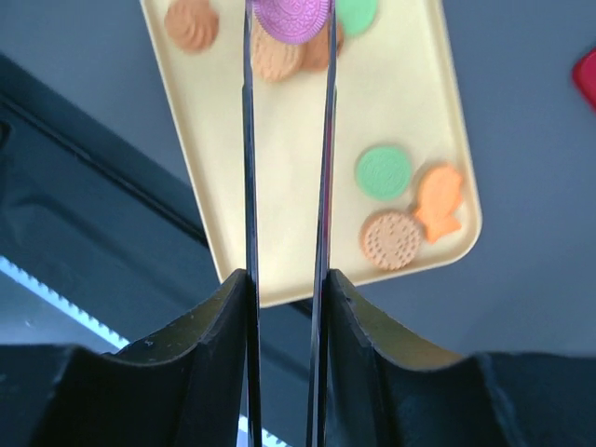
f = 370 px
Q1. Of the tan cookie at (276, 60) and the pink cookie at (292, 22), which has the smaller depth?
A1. The pink cookie.

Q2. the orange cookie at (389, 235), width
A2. 49 mm.

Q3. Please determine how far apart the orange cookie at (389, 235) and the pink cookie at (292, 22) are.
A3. 177 mm.

